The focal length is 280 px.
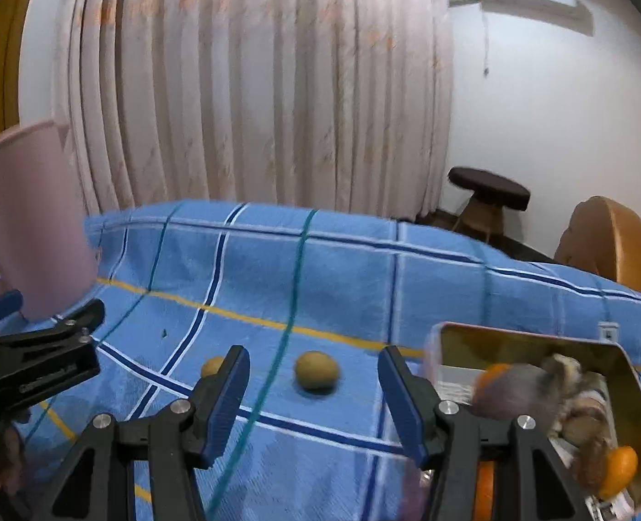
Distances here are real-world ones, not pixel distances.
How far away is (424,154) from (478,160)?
1.838ft

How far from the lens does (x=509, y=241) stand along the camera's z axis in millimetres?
1951

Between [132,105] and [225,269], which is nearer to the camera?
[225,269]

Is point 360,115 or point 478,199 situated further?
point 478,199

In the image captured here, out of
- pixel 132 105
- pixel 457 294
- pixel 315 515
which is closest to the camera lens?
pixel 315 515

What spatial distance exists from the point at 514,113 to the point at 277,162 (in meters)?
1.92

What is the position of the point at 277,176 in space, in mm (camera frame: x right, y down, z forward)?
(-184, -362, 1161)

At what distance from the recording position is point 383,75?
1304 millimetres

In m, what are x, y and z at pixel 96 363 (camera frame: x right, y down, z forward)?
(-0.111, 0.049, 0.099)

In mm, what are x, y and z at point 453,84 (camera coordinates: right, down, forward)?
(1098, -1474, 1800)

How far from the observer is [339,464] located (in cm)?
12.7

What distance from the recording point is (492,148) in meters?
1.85

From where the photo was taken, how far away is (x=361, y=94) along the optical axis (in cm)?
125.4

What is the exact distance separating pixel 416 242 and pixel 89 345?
0.769 ft

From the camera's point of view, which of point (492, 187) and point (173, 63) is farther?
point (492, 187)

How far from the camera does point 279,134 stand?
3.540 feet

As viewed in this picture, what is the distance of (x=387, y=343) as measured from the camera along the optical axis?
0.661ft

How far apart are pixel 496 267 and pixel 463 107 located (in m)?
2.33

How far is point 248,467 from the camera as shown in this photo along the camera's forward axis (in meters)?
0.12

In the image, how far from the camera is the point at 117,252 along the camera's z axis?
28.9cm

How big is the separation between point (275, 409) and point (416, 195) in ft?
6.84

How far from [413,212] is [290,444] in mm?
2122

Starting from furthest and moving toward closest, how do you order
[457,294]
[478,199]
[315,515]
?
[478,199] → [457,294] → [315,515]
